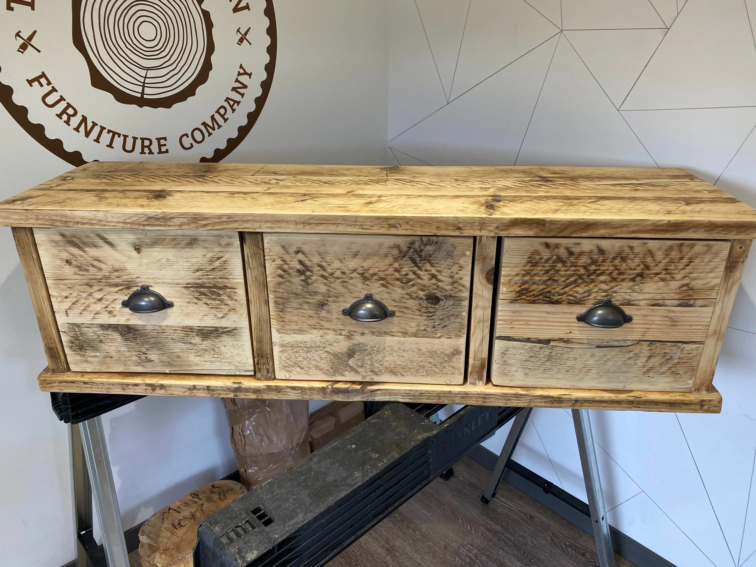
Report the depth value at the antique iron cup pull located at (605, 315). 111.3 cm
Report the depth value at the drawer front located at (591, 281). 111.1 cm
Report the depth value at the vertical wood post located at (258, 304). 117.6 cm
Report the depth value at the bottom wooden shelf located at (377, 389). 121.5 cm
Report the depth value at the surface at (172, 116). 162.0 cm
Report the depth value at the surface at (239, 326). 119.4 cm
